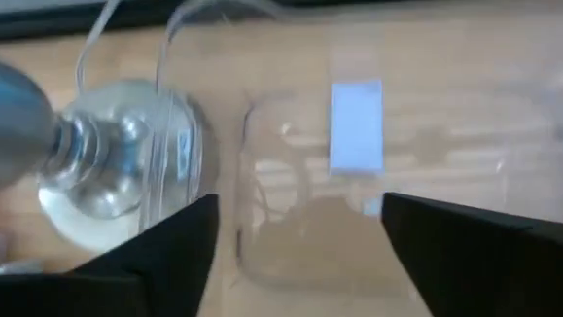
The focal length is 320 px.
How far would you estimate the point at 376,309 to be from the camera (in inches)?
8.28

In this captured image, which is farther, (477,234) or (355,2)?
(355,2)

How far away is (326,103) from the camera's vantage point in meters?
0.24

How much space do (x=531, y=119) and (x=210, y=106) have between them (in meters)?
0.23

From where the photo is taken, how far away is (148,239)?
7.0 centimetres

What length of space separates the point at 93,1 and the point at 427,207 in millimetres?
312

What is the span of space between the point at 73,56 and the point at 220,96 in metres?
0.14

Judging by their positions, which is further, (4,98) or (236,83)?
(236,83)

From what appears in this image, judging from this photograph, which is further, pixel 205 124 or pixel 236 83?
pixel 236 83

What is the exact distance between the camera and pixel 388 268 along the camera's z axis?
0.700 feet

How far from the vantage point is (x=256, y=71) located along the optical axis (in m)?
0.25

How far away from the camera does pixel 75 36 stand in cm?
27.6

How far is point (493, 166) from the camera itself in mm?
215

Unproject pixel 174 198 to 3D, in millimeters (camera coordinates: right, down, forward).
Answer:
(-71, 27, 208)

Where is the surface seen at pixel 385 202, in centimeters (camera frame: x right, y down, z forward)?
(3.6, 1.5, 10.9)

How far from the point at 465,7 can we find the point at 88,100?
28.3 centimetres

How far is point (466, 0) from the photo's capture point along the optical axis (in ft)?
0.78

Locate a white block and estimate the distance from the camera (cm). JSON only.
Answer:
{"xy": [356, 126], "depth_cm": 21.2}
